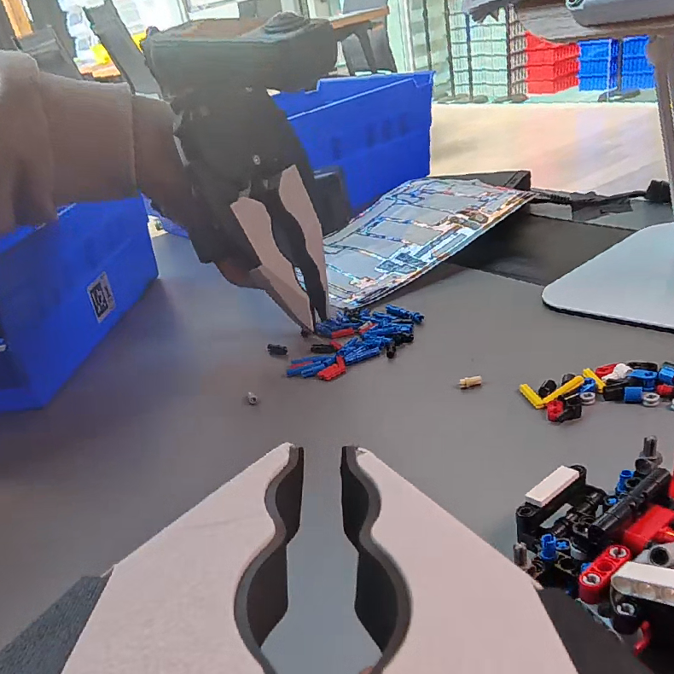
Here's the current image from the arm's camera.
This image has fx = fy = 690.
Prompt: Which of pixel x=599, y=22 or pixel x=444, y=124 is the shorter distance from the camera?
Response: pixel x=599, y=22

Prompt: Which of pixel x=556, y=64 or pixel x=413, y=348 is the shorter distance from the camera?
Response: pixel x=413, y=348

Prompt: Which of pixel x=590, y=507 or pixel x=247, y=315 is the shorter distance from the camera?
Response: pixel x=590, y=507

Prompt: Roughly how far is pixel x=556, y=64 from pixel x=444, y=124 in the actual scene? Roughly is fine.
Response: approx. 82 centimetres

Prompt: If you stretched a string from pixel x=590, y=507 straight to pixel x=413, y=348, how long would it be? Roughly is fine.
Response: approx. 21 centimetres

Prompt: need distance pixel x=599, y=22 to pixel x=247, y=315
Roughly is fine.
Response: approx. 30 centimetres

